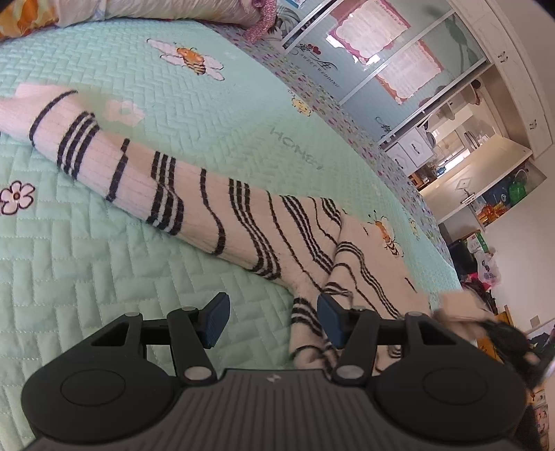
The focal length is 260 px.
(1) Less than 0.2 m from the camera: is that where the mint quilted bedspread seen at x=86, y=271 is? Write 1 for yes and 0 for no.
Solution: 1
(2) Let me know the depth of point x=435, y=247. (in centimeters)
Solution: 99.1 cm
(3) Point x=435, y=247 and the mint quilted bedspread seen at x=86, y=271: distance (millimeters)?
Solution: 1199 mm
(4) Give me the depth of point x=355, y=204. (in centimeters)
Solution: 52.9 cm
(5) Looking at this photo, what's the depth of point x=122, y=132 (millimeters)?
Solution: 214 mm
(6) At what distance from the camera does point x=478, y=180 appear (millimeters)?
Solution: 2244 mm
